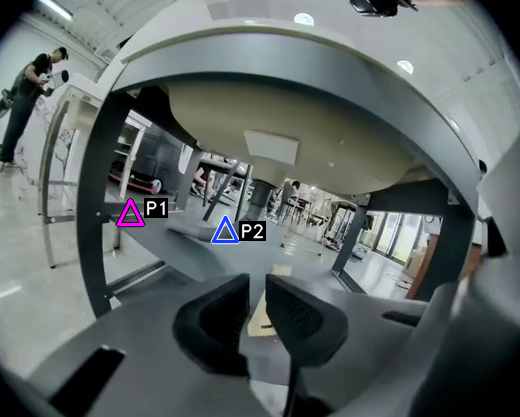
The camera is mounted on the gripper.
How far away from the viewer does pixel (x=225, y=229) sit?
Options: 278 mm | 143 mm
278 mm
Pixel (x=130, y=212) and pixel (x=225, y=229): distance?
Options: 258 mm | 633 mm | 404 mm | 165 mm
258 mm
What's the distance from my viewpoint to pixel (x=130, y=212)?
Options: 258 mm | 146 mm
258 mm
